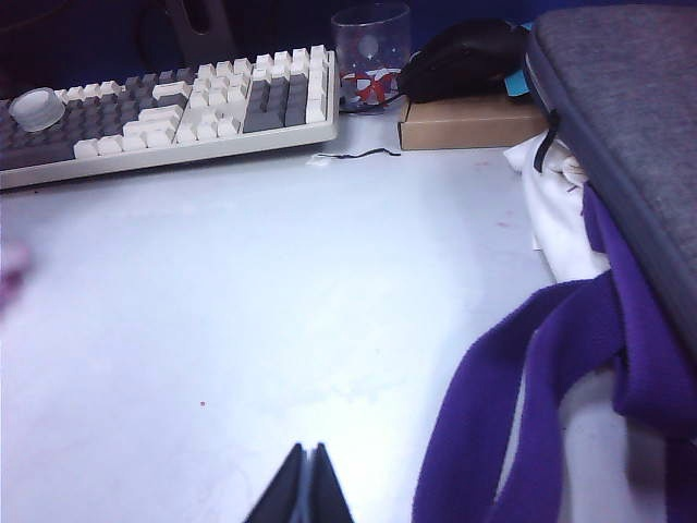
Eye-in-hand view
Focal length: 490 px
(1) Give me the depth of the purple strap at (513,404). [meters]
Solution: About 0.240 metres.
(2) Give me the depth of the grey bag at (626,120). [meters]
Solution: About 0.254 metres.
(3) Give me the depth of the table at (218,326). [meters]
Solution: About 0.313 metres.
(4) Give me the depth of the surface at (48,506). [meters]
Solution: About 0.233 metres.
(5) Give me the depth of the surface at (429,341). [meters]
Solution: About 0.281 metres.
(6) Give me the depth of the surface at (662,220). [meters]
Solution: About 0.203 metres.
